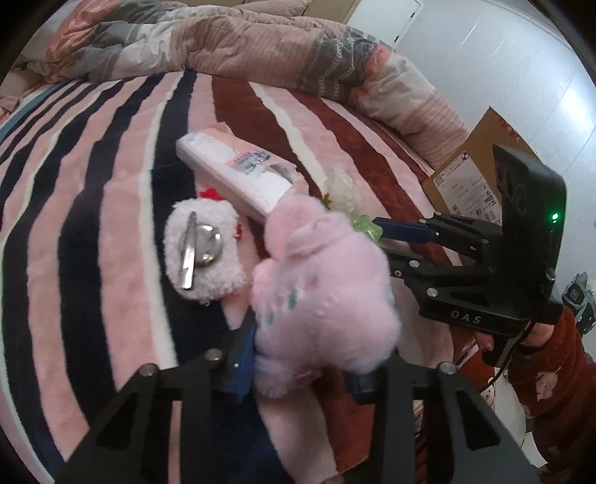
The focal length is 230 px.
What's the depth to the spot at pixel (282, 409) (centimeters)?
10.1 centimeters
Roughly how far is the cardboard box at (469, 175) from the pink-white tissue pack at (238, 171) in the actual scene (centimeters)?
29.4 centimeters
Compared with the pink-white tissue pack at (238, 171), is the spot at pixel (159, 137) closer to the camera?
no
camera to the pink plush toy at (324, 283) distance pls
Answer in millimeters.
84 millimeters
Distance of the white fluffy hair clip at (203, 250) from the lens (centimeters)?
10.7 centimeters
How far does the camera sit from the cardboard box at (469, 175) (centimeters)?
23.4 centimeters
